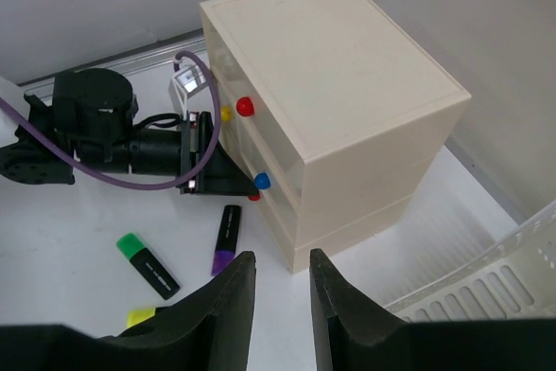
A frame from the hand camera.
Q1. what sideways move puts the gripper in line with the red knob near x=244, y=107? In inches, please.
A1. Left 1.7 inches.

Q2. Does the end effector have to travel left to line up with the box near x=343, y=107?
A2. No.

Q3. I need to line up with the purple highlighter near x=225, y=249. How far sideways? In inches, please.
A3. Left 3.4 inches.

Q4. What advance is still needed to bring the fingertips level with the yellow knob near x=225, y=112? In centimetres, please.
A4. Roughly 30.4 centimetres.

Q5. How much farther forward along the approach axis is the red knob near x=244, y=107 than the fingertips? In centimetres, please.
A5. Roughly 22.0 centimetres.

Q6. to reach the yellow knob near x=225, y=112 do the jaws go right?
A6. No.

